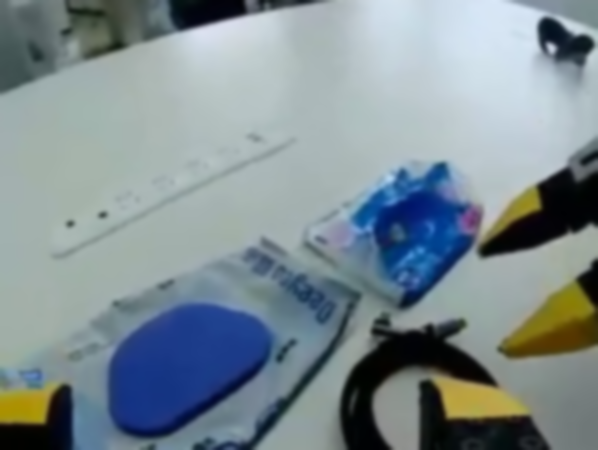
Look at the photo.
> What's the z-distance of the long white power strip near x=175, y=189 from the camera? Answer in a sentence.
The z-distance from the camera to the long white power strip near x=175, y=189 is 41.1 centimeters.
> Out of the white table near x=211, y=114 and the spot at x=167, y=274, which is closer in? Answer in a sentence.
Comparing the white table near x=211, y=114 with the spot at x=167, y=274, the nearer to the camera is the spot at x=167, y=274.
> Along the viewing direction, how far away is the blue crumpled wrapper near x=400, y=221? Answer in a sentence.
In camera coordinates, the blue crumpled wrapper near x=400, y=221 has a depth of 33.9 centimeters.
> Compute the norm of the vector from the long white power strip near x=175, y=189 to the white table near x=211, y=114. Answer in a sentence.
A string stretched from the long white power strip near x=175, y=189 to the white table near x=211, y=114 would measure 17.3 centimeters.
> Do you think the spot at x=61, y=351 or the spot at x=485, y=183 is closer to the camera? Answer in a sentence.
Of the spot at x=61, y=351 and the spot at x=485, y=183, the one in front from the camera's view is the spot at x=61, y=351.
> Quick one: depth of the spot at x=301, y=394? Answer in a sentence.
The spot at x=301, y=394 appears at a camera distance of 24.6 centimeters.
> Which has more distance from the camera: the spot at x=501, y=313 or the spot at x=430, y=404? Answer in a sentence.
In terms of distance to the camera, between the spot at x=430, y=404 and the spot at x=501, y=313 the larger belongs to the spot at x=501, y=313.
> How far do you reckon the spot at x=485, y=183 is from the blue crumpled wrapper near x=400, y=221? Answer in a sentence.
Measured point to point, the spot at x=485, y=183 and the blue crumpled wrapper near x=400, y=221 are 14.8 centimeters apart.
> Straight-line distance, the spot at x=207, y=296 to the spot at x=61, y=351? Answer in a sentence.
The vector from the spot at x=207, y=296 to the spot at x=61, y=351 has a length of 10.8 centimeters.
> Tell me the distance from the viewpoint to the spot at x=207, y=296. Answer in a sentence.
Measured from the camera, the spot at x=207, y=296 is 29.1 centimeters away.
